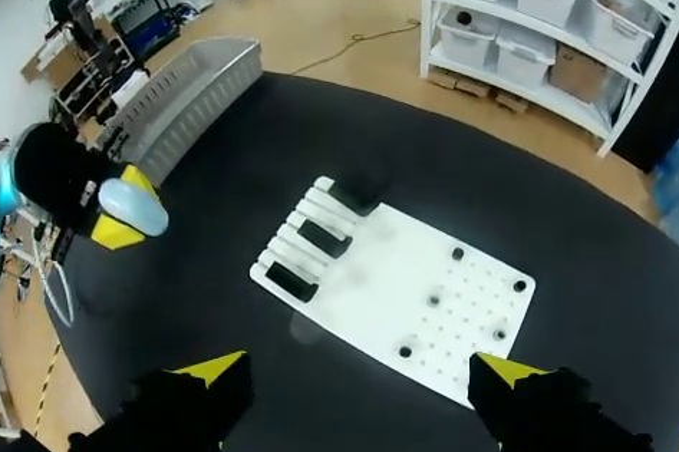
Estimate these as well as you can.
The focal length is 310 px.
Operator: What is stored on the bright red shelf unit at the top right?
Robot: The shelf is white, and it holds bins and boxes.
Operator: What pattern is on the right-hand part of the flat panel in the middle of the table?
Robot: A grid of small dots or holes
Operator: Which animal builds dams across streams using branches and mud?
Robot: A beaver
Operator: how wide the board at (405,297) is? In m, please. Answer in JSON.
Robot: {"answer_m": 0.157}
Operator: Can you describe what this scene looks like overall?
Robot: A dark table with a curved edge fills most of the view, with a flat panel holding several small black pieces lying on it. A long bin sits at the upper left near a robotic arm or gripper, and the tips of another gripper show at the bottom. Behind the table there is a tan floor and a shelf unit with storage bins.
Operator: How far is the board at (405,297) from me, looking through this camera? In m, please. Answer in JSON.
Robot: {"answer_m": 0.315}
